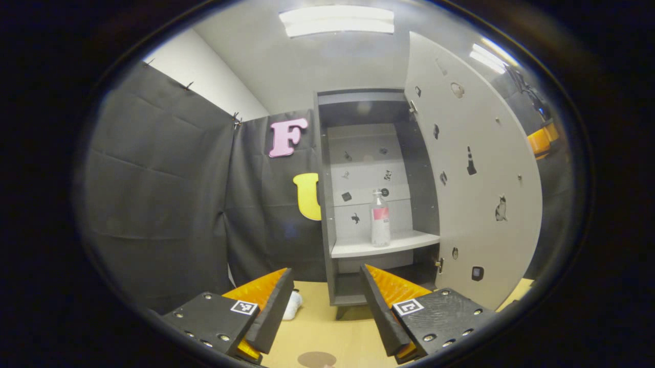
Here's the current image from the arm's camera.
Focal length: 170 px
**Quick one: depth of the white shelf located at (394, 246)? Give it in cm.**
Somewhere near 46.1 centimeters.

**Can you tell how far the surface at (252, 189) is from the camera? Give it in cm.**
About 107.5 centimeters.

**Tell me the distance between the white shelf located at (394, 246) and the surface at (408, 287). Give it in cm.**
Somewhere around 42.7 centimeters.

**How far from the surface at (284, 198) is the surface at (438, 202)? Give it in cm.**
They're about 87.3 centimeters apart.

